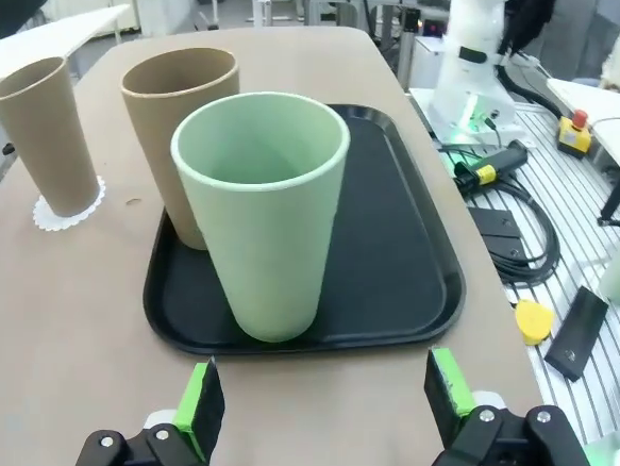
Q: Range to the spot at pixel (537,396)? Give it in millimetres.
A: 243 millimetres.
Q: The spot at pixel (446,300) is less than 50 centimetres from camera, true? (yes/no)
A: Yes.
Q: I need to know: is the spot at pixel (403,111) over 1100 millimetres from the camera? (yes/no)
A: No.
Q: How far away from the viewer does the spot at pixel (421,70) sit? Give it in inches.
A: 78.6 inches.
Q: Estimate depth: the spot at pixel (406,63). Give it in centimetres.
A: 224.8 centimetres.
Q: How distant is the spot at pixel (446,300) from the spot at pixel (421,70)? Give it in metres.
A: 2.022 metres.
